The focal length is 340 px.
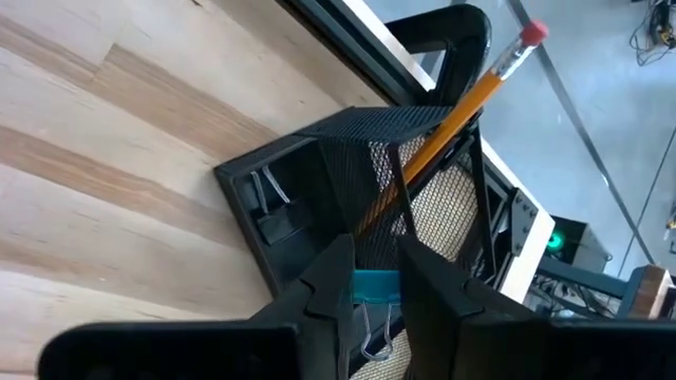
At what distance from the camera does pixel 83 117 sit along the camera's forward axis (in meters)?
0.16

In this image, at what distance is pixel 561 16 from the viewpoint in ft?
6.48

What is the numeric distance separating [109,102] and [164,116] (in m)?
0.02

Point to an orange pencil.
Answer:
(465, 105)

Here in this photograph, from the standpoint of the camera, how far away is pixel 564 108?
215.4 cm

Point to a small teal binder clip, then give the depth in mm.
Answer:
[375, 284], 98 mm

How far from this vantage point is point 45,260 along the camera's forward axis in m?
0.16

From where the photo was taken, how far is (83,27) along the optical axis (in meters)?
0.15

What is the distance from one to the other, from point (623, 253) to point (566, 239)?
223.2 centimetres

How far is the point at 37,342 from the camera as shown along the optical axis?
0.539ft

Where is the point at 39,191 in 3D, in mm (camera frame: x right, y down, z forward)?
(-138, 0, 154)

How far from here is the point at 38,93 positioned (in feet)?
0.48

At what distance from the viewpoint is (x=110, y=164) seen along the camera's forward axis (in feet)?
0.55

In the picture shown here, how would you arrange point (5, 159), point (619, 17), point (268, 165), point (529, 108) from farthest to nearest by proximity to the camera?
point (619, 17)
point (529, 108)
point (268, 165)
point (5, 159)

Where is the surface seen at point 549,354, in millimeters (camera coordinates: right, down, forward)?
(23, 18, 39)

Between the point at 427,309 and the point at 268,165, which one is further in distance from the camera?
the point at 268,165

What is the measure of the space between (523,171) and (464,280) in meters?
2.23

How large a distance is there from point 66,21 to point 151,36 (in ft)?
0.11

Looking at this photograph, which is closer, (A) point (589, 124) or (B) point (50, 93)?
(B) point (50, 93)
